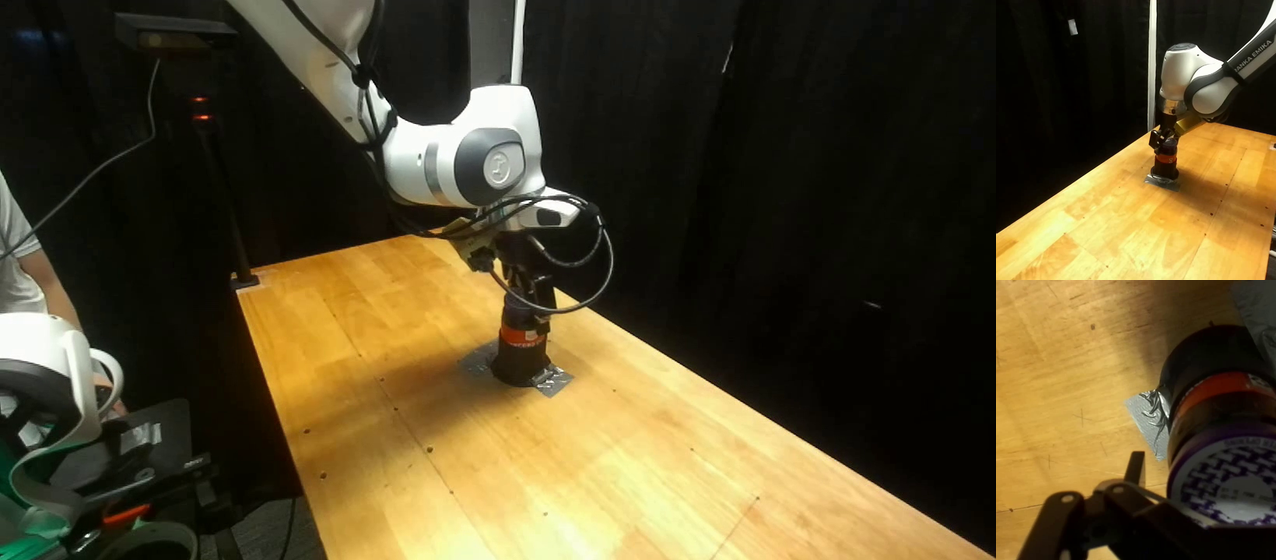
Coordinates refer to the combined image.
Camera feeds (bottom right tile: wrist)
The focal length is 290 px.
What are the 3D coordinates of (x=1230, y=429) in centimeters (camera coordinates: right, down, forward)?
(3.9, 0.4, 11.4)

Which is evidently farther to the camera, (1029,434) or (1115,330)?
(1029,434)

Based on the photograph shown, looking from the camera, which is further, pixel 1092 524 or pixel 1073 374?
pixel 1073 374

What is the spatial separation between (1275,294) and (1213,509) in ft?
0.530

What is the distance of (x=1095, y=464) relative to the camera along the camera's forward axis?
300 millimetres

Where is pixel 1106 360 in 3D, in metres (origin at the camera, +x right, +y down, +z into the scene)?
(-0.024, -0.050, 0.244)

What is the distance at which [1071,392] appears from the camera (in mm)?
265

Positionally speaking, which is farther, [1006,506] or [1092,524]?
[1006,506]

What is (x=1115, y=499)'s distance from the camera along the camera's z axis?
0.358ft

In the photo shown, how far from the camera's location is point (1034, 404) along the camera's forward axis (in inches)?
10.97

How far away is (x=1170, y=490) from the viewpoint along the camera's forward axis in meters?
0.125

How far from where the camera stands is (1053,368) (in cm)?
25.7

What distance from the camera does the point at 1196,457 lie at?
0.383 ft

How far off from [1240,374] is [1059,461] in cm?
21.5

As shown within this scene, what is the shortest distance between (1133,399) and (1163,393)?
0.094 feet

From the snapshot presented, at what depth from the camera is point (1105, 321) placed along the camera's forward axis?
229mm

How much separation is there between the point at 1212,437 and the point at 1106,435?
0.577 feet

